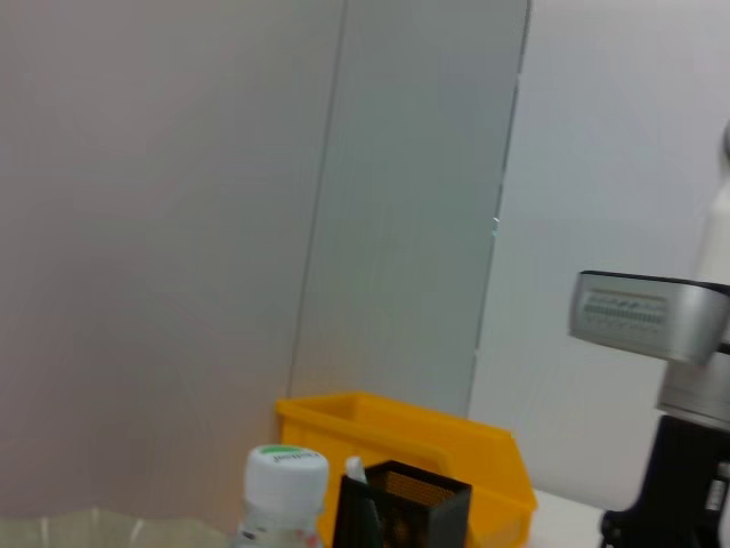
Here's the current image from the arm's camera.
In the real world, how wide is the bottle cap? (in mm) 31 millimeters
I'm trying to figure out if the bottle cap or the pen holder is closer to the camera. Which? the bottle cap
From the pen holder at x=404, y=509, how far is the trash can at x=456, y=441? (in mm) 243 millimeters
